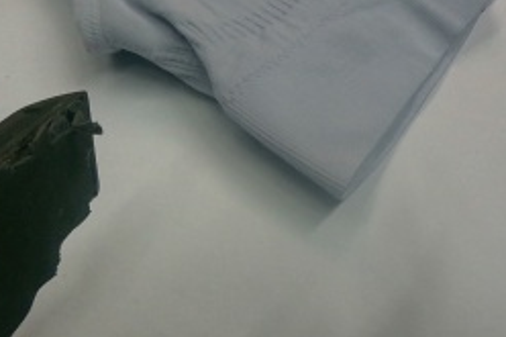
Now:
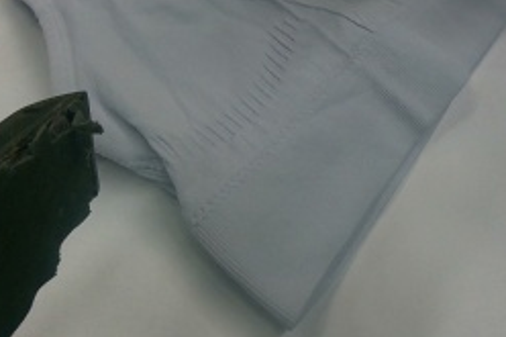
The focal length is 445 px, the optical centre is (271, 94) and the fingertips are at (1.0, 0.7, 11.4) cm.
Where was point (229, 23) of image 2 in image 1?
out of view
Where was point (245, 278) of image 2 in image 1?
[289, 149]
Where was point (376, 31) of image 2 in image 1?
out of view
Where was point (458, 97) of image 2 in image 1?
[483, 15]
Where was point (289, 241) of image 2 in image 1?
[330, 122]
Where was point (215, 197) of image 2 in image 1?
[250, 75]
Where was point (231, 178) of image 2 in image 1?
[266, 61]
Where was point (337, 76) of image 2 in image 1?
out of view
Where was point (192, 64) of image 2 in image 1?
out of view
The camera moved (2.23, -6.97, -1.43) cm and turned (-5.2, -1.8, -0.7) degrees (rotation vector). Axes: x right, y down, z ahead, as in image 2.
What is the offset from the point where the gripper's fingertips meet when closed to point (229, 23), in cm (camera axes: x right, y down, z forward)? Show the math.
In image 1: out of view, so can't triangulate
Depth ~ 26.2 cm
Right of the camera = (x - centre x) * depth / focal length = (229 - 271) * 26.2 / 445 = -2.5 cm
Down from the camera = (y - centre y) * depth / focal length = (23 - 94) * 26.2 / 445 = -4.2 cm
From the fingertips = (right, down, depth) - fingertips = (-2.5, -4.2, 26.2) - (1.0, 0.7, 11.4) = (-3.5, -4.9, 14.8) cm
Is that point where the fingertips would close? no
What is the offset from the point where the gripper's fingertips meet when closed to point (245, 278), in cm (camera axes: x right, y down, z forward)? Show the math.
In image 1: (289, 149)
Lens distortion: small
Corrected for the turn = (289, 149) rotated by (5.2, 1.8, 0.7) degrees = (302, 109)
Disparity in y = 109 - 278 = -169 px
Pixels from centre = 109 - 94 = 15 px
Depth = (focal length * move down - pixels from centre * move ahead) / disparity = (445 * (-6.97) - 15 * (-1.43)) / (-169) = (-3101.65 - (-21.45)) / (-169) = -3080.2 / (-169) = 18.2 cm
Right of the camera = (x - centre x) * depth / focal length = (245 - 271) * 18.2 / 445 = -1.1 cm
Down from the camera = (y - centre y) * depth / focal length = (278 - 94) * 18.2 / 445 = 7.5 cm
From the fingertips = (right, down, depth) - fingertips = (-1.1, 7.5, 18.2) - (1.0, 0.7, 11.4) = (-2.1, 6.8, 6.8) cm
Is that point where the fingertips would close? no
